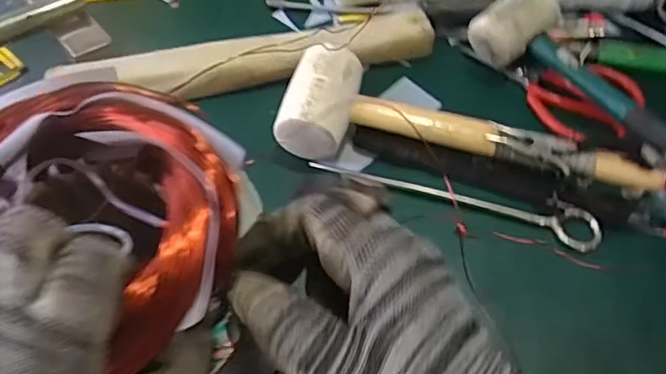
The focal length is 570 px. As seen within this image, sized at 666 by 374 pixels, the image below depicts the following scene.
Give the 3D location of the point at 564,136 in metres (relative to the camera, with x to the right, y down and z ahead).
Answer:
(0.179, -0.039, 0.439)

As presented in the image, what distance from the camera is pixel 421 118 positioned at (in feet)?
1.502

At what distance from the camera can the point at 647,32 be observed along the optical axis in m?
0.526

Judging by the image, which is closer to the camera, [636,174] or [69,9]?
[636,174]

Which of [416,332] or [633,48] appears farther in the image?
[633,48]

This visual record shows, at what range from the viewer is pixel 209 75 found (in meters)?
0.482

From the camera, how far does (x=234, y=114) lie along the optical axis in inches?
19.17

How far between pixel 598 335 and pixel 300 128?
25.1cm

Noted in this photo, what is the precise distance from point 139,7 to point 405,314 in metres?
0.498

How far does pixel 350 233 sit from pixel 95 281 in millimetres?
88

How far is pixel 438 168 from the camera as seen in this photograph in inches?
17.66

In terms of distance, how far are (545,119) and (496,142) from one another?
5.7cm

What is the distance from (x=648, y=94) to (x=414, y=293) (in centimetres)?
41.2

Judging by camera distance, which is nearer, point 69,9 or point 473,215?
point 473,215

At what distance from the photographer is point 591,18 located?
532mm

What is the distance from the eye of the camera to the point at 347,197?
23.7 centimetres

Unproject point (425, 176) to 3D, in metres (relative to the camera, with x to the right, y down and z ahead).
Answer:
(0.074, -0.009, 0.451)

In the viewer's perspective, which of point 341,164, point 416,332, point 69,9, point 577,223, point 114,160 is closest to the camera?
point 416,332

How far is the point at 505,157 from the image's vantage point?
1.431 ft

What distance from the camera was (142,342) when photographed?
0.641 feet

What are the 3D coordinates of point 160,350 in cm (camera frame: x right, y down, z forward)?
(-6.0, 5.7, 19.8)

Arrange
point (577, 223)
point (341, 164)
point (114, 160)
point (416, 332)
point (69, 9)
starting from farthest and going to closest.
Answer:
point (69, 9) > point (341, 164) > point (577, 223) > point (114, 160) > point (416, 332)

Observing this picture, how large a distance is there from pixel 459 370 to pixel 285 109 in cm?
28.7
